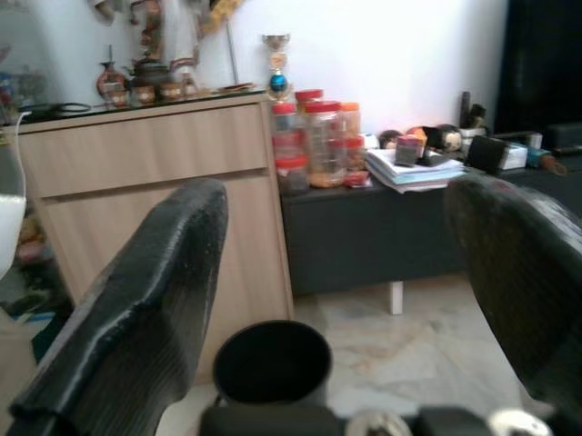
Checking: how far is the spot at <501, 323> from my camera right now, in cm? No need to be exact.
It's about 8 cm away.
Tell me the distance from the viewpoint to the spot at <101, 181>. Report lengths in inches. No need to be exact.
Looks like 34 in.
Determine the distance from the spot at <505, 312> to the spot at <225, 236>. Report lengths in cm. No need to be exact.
My estimate is 7 cm.
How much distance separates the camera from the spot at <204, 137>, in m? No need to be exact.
It's 0.84 m away.
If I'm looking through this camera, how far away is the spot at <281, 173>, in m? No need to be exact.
Looks like 1.08 m.
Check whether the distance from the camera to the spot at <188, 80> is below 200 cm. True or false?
True
